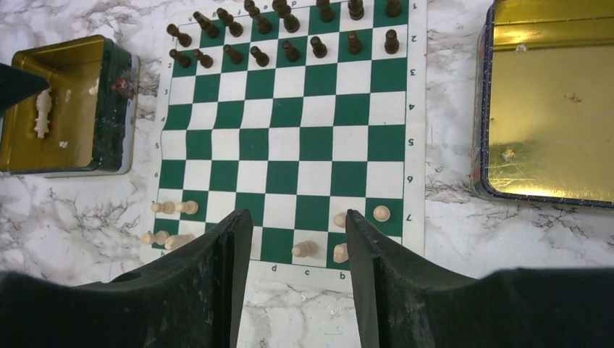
Need the left-right offset of the small cream turned-wood pawn located at (305, 248) wrt the fingertips. (in inches) -> right 0.1 inches
The gold tray located at (544, 101): left or right of the hand? -> right
Given the gripper's current pointing direction, how far ahead of the fingertips is the small cream turned-wood pawn located at (305, 248) (inches)? -> 2.5 inches
Distance of the chessboard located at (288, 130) from the lens (inches)? -> 13.8 inches
Does the end effector have to travel left to line up with the chessboard? Yes or no? -> yes
Report the depth value at the gold tray located at (544, 101). (in inches) -> 11.1 inches
